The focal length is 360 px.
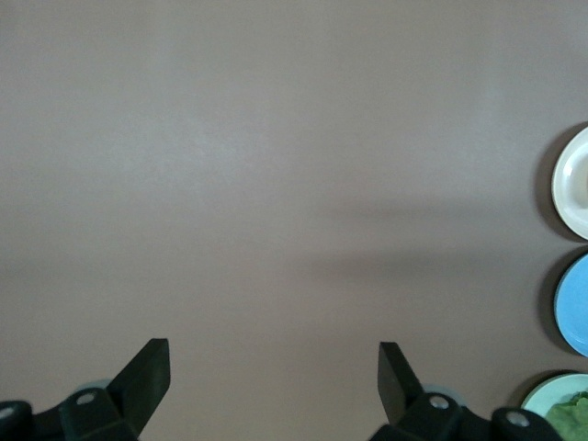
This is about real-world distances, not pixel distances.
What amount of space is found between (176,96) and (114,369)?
469 millimetres

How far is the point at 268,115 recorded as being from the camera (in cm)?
56.0

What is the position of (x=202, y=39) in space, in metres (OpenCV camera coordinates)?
(-0.146, -0.287, 0.547)

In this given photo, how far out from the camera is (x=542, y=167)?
0.57 metres

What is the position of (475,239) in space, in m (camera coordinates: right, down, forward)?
(0.294, 0.024, 0.583)

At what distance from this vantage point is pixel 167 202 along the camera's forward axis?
574 mm

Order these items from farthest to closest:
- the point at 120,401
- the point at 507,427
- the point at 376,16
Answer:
the point at 376,16 > the point at 120,401 > the point at 507,427

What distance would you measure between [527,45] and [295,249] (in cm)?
48.5

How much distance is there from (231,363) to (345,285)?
0.23 meters

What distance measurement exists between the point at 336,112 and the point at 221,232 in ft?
0.87

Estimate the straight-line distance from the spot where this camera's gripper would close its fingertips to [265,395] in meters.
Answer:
0.50

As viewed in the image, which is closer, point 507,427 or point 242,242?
point 507,427

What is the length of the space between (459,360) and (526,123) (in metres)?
0.41

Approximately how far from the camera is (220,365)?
604mm

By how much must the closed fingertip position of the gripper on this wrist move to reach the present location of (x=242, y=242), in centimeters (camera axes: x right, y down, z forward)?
(-7.9, -3.4, 41.7)

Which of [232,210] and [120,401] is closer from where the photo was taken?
[120,401]

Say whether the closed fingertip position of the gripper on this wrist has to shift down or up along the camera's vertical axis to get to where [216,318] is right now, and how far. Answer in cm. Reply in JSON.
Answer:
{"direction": "down", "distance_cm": 9.5}

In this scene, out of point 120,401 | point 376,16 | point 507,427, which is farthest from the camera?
point 376,16

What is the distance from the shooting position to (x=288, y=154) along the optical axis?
567 mm

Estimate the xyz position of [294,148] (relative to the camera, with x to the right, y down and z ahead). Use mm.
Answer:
(-4, -121, 566)

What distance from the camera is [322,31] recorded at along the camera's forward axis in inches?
21.54

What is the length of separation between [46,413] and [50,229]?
1.894 ft

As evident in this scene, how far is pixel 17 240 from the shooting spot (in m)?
0.58

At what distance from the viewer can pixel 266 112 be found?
560mm

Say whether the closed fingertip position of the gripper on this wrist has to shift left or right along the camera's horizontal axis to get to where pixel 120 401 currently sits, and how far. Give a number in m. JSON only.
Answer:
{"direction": "left", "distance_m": 0.046}

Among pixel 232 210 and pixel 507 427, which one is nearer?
pixel 507 427

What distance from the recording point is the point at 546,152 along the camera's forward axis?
0.57 m
